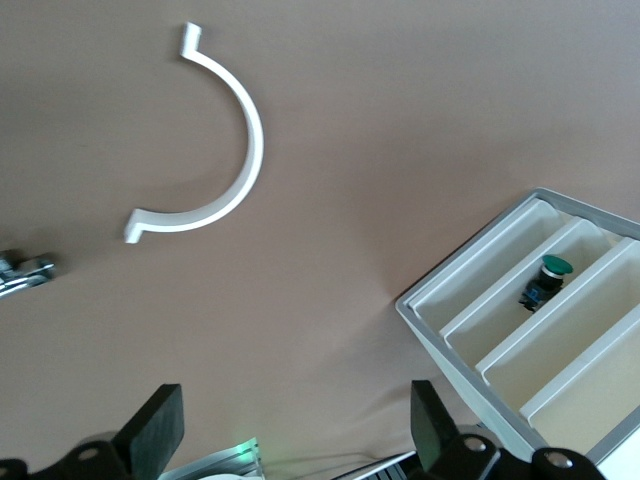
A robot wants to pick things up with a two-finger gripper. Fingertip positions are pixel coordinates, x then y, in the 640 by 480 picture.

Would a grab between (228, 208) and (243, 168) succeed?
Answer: No

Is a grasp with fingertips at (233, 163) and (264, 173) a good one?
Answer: Yes

